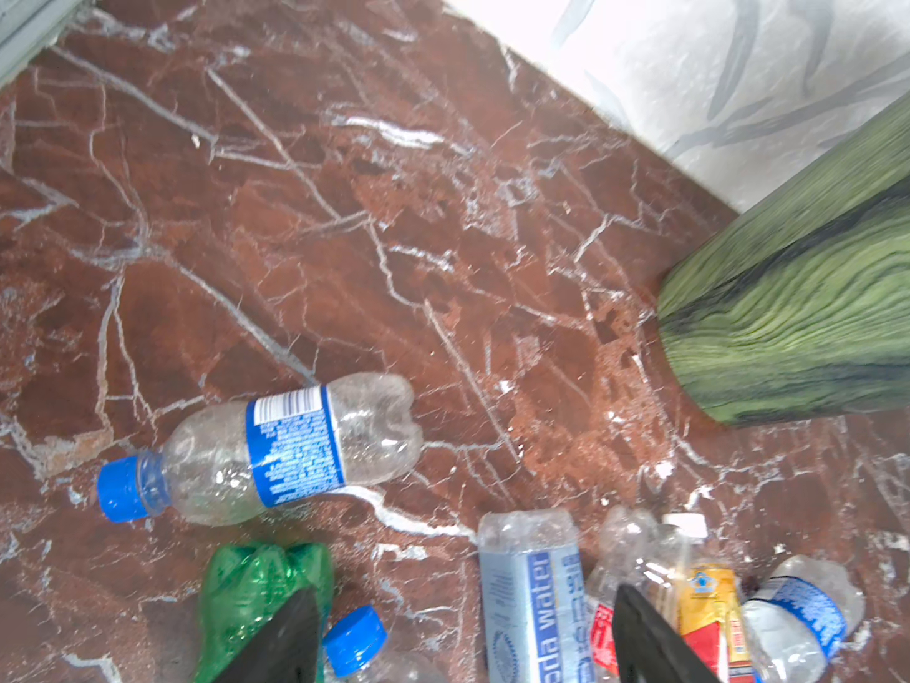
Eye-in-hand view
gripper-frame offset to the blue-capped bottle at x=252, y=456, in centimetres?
10.3 cm left, 4.0 cm down, 10.9 cm forward
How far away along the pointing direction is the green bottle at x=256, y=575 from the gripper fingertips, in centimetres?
7.7 cm
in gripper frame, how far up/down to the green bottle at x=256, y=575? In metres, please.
0.081 m down
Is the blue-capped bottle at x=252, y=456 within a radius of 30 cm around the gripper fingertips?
Yes
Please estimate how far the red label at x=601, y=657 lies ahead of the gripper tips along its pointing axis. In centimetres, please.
10.1 cm
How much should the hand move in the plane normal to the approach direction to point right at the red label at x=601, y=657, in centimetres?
9.0 cm right, 18.3 cm down
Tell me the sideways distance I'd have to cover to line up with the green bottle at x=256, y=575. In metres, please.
0.096 m left
